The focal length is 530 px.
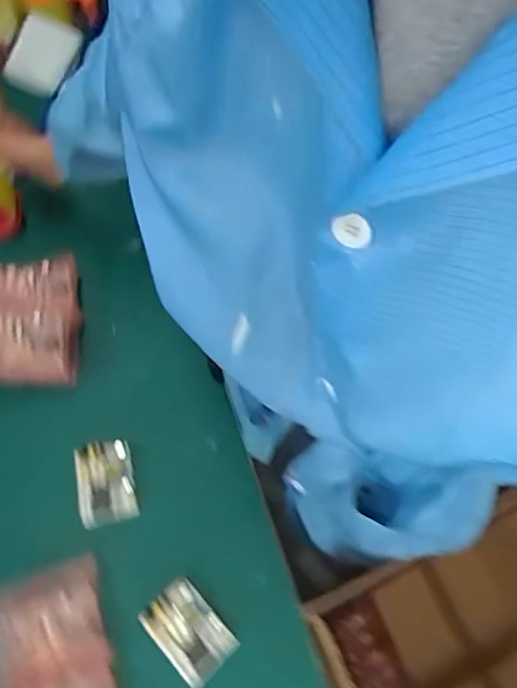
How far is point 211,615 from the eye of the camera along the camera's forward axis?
578mm

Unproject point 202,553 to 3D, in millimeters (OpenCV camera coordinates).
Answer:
(-65, 243, 621)

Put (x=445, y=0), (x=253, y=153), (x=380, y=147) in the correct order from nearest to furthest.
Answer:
(x=445, y=0) → (x=380, y=147) → (x=253, y=153)

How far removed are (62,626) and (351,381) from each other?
445mm

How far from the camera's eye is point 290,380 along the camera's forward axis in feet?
1.243

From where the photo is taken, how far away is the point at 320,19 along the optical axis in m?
0.195

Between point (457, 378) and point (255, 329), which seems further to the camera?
point (255, 329)

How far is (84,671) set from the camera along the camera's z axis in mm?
549

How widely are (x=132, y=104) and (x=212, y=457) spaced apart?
466 millimetres

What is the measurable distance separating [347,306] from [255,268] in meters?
0.085

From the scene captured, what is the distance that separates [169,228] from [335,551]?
20.12 inches

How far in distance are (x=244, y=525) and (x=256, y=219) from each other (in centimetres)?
44.0

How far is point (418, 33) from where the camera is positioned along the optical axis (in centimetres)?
19.4

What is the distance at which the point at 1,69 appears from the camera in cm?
98.8

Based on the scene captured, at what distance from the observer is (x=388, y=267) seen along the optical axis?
9.89 inches

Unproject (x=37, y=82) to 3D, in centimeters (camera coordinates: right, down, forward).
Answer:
(-43.7, -51.7, 104.8)

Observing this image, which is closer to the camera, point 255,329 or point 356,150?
point 356,150

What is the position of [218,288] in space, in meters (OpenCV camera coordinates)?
(-0.026, -0.037, 0.350)

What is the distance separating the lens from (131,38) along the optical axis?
10.90 inches

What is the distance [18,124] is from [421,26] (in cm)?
91.1

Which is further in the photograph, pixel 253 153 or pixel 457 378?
pixel 253 153

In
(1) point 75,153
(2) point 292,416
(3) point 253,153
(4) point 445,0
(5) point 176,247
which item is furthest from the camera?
(1) point 75,153

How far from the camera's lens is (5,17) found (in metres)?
0.937
